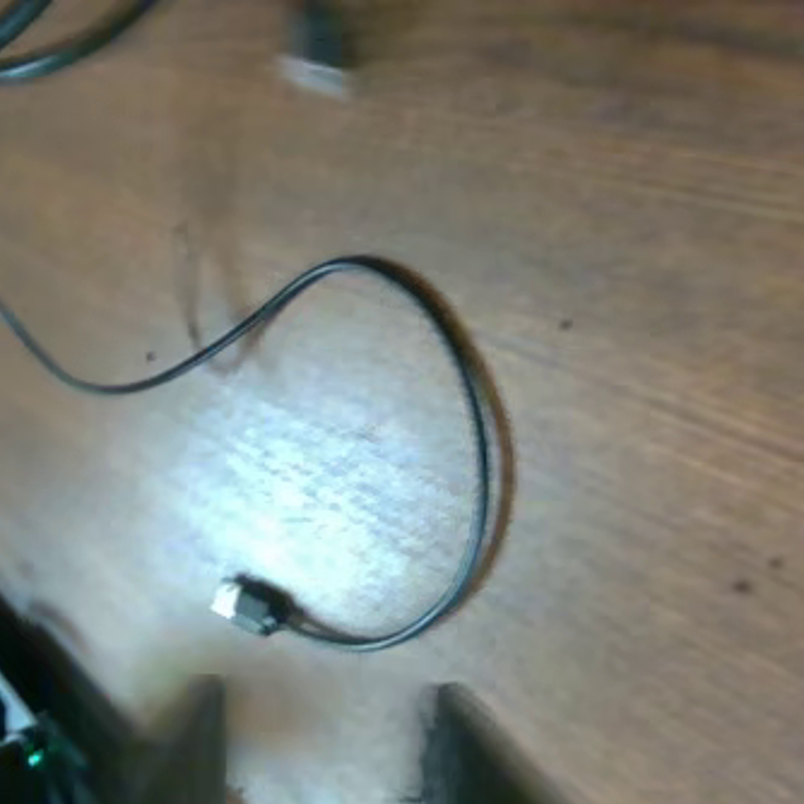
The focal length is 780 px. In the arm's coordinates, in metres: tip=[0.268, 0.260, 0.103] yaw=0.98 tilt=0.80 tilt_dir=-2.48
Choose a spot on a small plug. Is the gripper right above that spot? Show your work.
Small plug: at (253, 603)
Spot straight below the gripper: (690, 518)
Gap right in the image ≈ -0.150 m
Gap up in the image ≈ -0.067 m
Image right, in the arm's axes = (cos(yaw), sin(yaw)) = (cos(0.98), sin(0.98)) = (0.557, 0.830)
Image up, in the arm's axes = (-sin(yaw), cos(yaw)) = (-0.830, 0.557)
Move = gap right × image right + gap up × image up = -0.150 × (0.557, 0.830) + (-0.067) × (-0.830, 0.557) = (-0.028, -0.162) m
New position = tip + move = (0.268, 0.260) + (-0.028, -0.162) = (0.240, 0.098) m
Distance to move = √((-0.028)² + (-0.162)²) = 0.164 m
Lined up (within 0.02 m)? 0.164 ≥ 0.02, so no
